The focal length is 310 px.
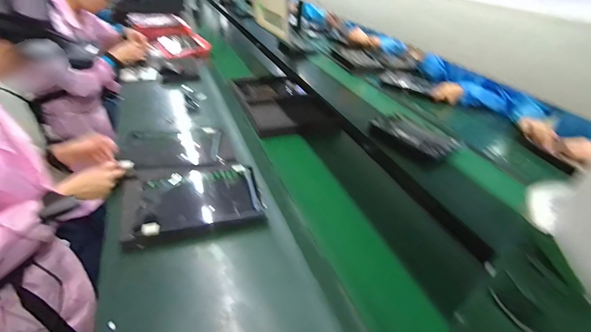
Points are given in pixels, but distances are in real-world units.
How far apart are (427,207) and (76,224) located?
97.1 cm

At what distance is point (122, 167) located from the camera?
0.740 meters

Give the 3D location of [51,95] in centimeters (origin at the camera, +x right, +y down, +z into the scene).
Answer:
(-98.2, -28.4, 123.4)

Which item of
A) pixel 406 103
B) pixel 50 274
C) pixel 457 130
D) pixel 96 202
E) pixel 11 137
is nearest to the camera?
pixel 11 137

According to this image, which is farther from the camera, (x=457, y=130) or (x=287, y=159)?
(x=457, y=130)

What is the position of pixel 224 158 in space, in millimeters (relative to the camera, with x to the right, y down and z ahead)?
(-184, -19, 793)

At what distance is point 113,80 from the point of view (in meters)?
1.290

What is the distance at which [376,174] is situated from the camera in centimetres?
94.4

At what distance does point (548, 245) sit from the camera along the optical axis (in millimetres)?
165

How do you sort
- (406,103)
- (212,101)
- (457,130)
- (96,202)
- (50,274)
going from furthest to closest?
1. (406,103)
2. (457,130)
3. (212,101)
4. (96,202)
5. (50,274)

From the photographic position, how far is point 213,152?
31.33 inches

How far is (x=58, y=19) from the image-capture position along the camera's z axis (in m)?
0.619

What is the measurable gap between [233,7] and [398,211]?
70.96 inches

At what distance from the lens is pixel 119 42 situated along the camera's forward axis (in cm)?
132.3

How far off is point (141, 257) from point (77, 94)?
94.3cm

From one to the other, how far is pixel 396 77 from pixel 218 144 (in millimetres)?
1067

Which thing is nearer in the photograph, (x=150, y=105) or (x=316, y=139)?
(x=316, y=139)

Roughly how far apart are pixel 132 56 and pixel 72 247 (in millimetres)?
937

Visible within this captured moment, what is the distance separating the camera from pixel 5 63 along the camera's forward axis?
0.533m

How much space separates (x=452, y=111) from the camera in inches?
51.64

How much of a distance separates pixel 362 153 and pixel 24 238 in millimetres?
830

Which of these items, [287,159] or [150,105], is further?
[150,105]

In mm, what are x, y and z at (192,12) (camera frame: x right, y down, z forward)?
(-562, -835, 1670)
